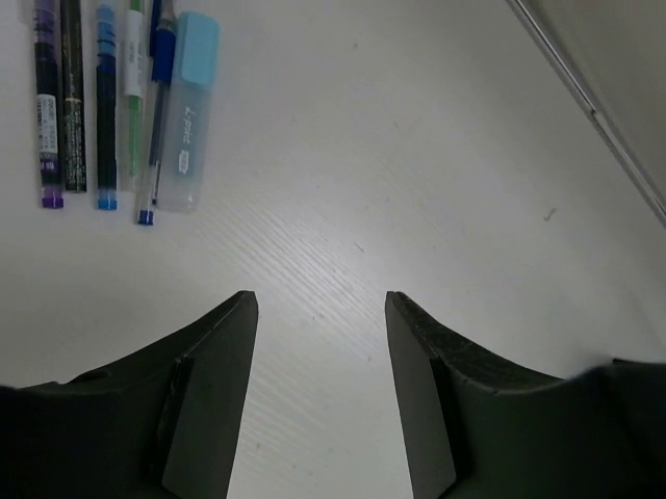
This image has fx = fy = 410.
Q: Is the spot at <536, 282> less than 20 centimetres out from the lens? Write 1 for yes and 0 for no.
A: 0
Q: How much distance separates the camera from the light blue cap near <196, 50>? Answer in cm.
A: 23.9 centimetres
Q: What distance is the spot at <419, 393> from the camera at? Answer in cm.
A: 9.0 centimetres
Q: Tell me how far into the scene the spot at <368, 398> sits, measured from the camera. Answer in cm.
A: 29.4 centimetres
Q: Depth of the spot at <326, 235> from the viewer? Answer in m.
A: 0.283 metres
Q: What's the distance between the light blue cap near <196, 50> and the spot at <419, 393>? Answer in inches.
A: 9.3 inches
